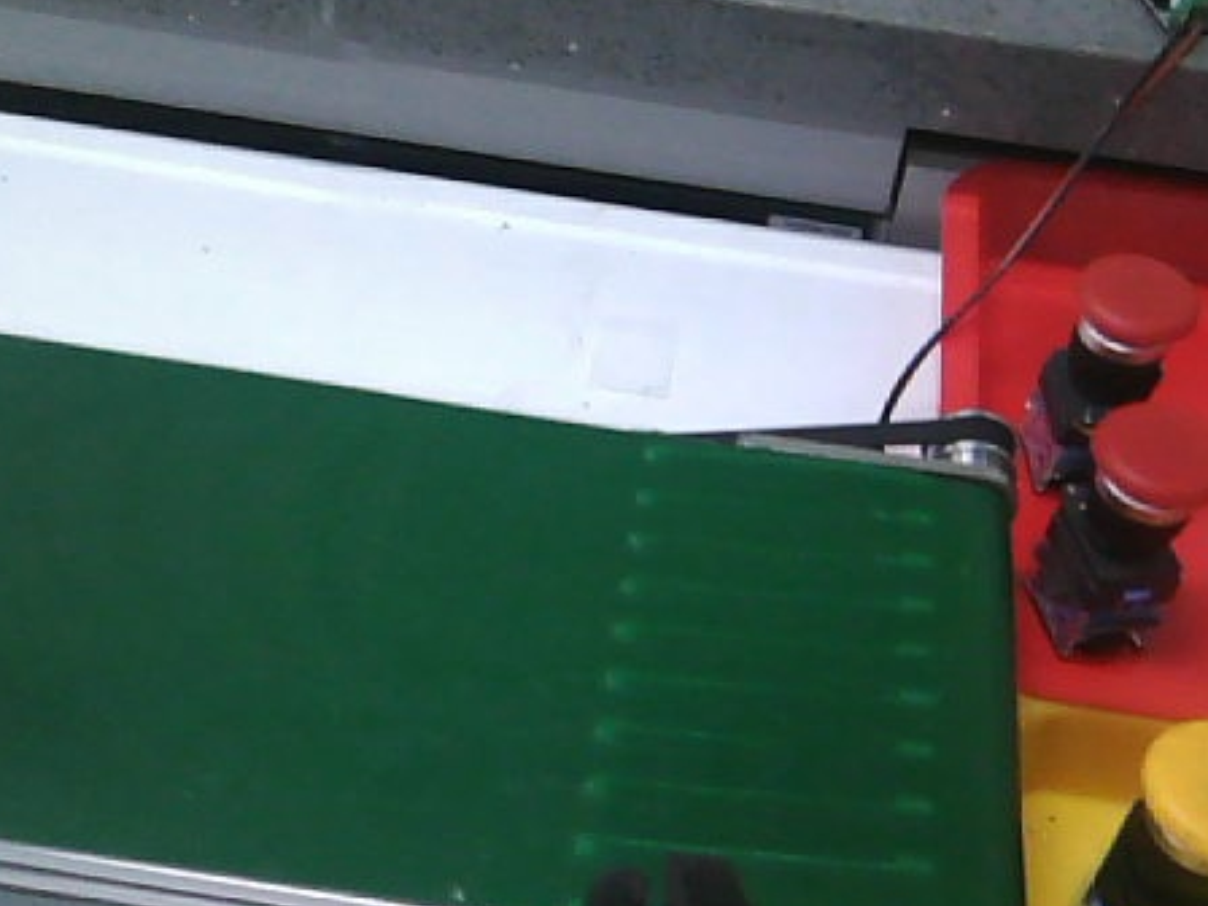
The red button at column 1139, row 303 is roughly 3 centimetres across.
The picture puts the red button at column 1139, row 303 at a depth of 40 centimetres.
